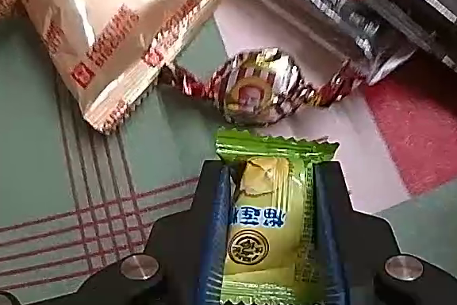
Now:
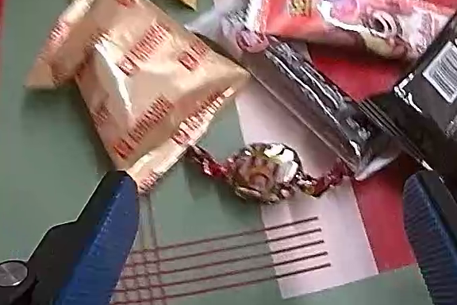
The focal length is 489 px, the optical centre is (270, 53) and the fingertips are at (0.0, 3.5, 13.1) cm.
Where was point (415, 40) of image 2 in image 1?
out of view
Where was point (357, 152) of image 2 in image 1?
[366, 51]
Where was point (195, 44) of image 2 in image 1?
out of view
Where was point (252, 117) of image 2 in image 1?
[235, 26]
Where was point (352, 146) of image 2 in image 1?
[359, 45]
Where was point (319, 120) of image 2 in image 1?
[315, 20]
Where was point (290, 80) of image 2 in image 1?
out of view
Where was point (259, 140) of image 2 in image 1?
[247, 48]
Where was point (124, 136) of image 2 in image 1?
[83, 59]
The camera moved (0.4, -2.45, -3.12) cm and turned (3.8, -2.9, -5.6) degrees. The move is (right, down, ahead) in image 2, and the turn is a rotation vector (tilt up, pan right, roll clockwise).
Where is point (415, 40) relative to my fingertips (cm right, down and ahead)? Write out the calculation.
Match in image 1: out of view, so can't triangulate
Estimated depth ≈ 21.3 cm
Right of the camera ≈ 6.5 cm
Down from the camera ≈ -0.6 cm
From the fingertips = (right, down, depth) - fingertips = (6.5, -0.6, 21.3) - (0.0, 3.5, 13.1) = (6.5, -4.1, 8.2) cm
If I closed now, would that point be between the fingertips? no
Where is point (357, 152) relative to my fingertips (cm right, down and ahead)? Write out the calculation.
Match in image 1: (366, 51)
Lens distortion: small
Without the rotation = (366, 51) rotated by (-3.8, 2.9, 5.6) degrees = (390, 94)
Shift in y = 94 - 152 = -58 px
Pixels from centre = 94 - 53 = 41 px
Depth = (focal length · move down - pixels from centre · move ahead) / shift = (489 · (-2.45) - 41 · (-3.12)) / (-58) = (-1198.05 - (-127.92)) / (-58) = -1070.13 / (-58) = 18.5 cm
Right of the camera = (x - centre x) · depth / focal length = (357 - 270) · 18.5 / 489 = 3.3 cm
Down from the camera = (y - centre y) · depth / focal length = (152 - 53) · 18.5 / 489 = 3.7 cm
From the fingertips = (right, down, depth) - fingertips = (3.3, 3.7, 18.5) - (0.0, 3.5, 13.1) = (3.3, 0.2, 5.4) cm
If I closed now, would that point be between the fingertips? no
